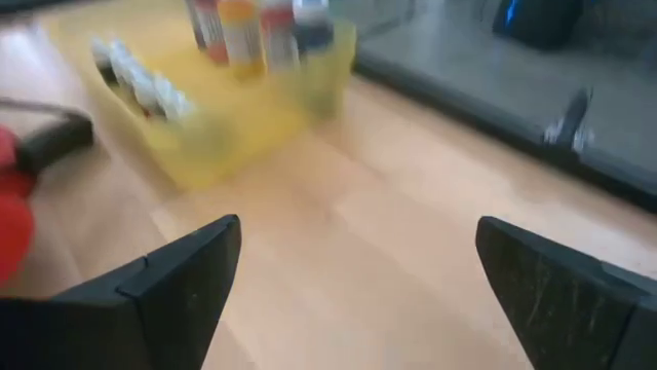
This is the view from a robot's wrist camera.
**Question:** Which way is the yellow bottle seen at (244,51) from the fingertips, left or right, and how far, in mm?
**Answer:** 93 mm to the left to line up with the yellow bottle seen at (244,51).

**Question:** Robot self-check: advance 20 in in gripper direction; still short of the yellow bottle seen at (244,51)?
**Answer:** no

